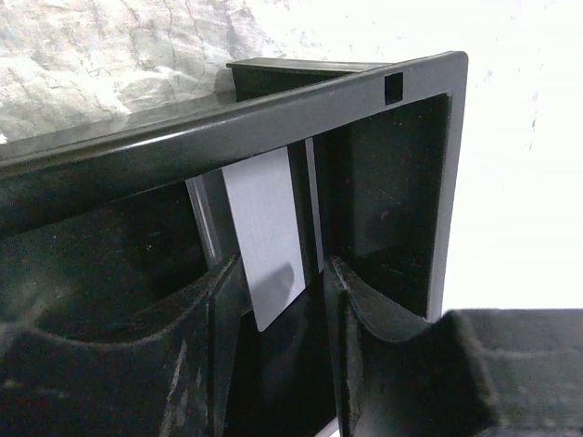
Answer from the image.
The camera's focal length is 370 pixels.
For the log: distance between the tray at 272,118 and pixel 14,62? Report lengths in centimeters. Digits only.
Answer: 8.8
How far back from the lens is the tray at 272,118? Report lengths in centimeters. Digits only.
Answer: 7.1
If you measured from the camera, would pixel 487,312 or pixel 246,393 be closer?
Answer: pixel 487,312
Camera distance of pixel 432,22? Report lengths in centimeters. Digits only.
Answer: 20.3
What distance is pixel 386,20 from the camera at? Report lengths in centimeters. Digits only.
Answer: 18.3
From where the camera stands, is pixel 203,52 or pixel 340,348 closer?
Answer: pixel 340,348
what depth is pixel 14,62 at
Report lengths in centimeters. Digits only.
Answer: 10.5
Measure pixel 246,393 to pixel 203,52, straight line. Report lengths in centimeters. Digits only.
Answer: 13.2
